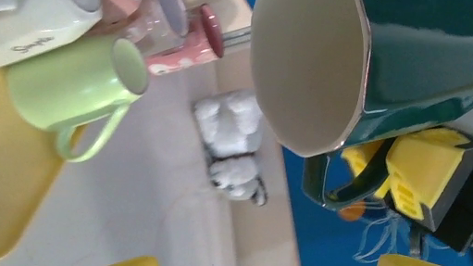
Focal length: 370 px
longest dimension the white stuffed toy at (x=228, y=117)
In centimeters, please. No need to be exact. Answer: Best guess, 22cm.
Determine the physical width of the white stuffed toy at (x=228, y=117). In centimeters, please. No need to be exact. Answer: Maybe 11cm.
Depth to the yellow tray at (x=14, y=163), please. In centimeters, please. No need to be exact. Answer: That's 32cm.
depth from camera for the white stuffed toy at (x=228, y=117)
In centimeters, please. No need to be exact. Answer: Approximately 71cm.
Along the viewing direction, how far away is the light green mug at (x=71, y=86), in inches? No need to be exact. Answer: About 12in.
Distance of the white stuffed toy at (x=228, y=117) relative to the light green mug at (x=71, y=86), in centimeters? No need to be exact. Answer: About 41cm apart.
